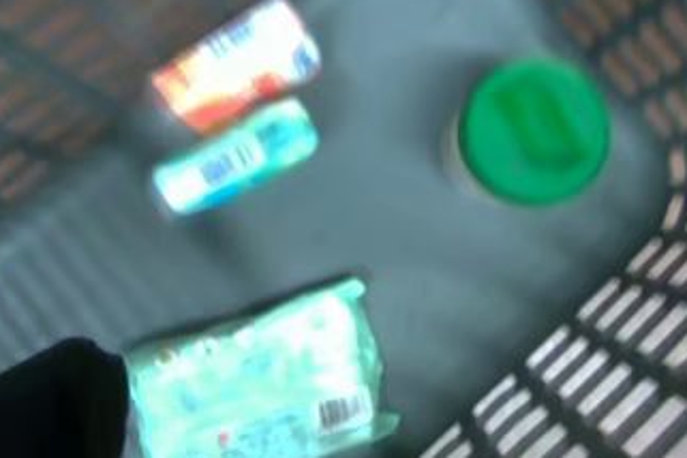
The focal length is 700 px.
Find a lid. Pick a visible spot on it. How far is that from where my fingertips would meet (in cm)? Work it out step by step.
Where the fingertips would meet: at (420, 383), depth ≈ 9.5 cm
Lid: at (538, 120), depth ≈ 31.0 cm
Ahead = object depth − fingertip depth = 31.0 − 9.5 = 21.5 cm
Right of the fingertips ≈ 5.0 cm
Down from the fingertips ≈ -4.1 cm
Distance = √(ahead² + right² + down²) = √(21.5² + 5.0² + (-4.1)²) = 22.5 cm
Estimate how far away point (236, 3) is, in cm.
34.5
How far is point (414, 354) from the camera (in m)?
0.372
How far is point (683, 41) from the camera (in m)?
0.315
